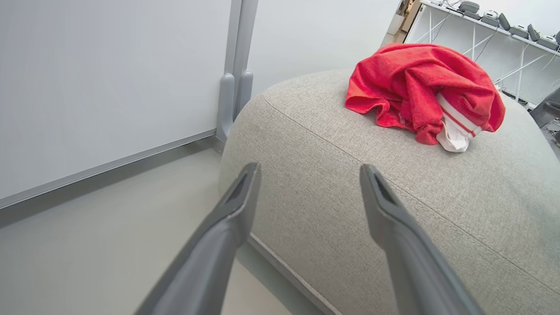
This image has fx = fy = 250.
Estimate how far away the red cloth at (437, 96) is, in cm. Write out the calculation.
Physical size ~ 20.5 cm
Endpoints: (358, 63), (501, 123)
Apparent size = sqrt((501 - 358)**2 + (123 - 63)**2) = 155 px
Distance = focal length * physical size / apparent size = 250 * 20.5 / 155 = 33.1 cm
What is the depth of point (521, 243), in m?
0.245
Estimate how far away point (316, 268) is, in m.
0.344
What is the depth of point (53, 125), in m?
0.376
